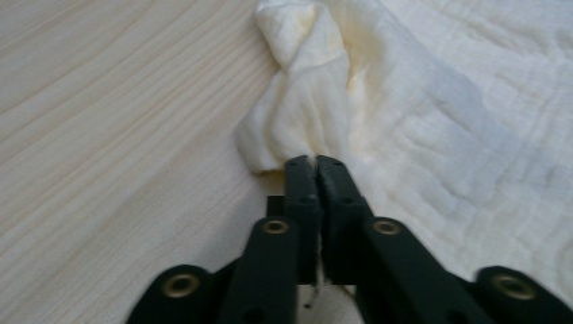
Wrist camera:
<question>What's the camera's distance to pixel <480, 189> in cm? Answer in JSON.</question>
<answer>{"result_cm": 12.4}</answer>
<question>Which sits in front relative to the camera, pixel <164, 84> or pixel <26, 292>? Answer in JSON.</question>
<answer>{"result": "pixel <26, 292>"}</answer>
<question>Depth of pixel <243, 208> from the viewer in cm? Answer in JSON.</question>
<answer>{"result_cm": 11.9}</answer>
<question>Estimate how far from the lens pixel <89, 235> is. I need it in cm. Answer in JSON.</question>
<answer>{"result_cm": 11.3}</answer>
<question>Report the depth value at pixel <296, 76>. I need it in cm. Answer in JSON.</question>
<answer>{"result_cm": 12.2}</answer>
<question>distance camera pixel <57, 139>
I need it in cm. Answer in JSON.</question>
<answer>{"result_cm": 13.0}</answer>
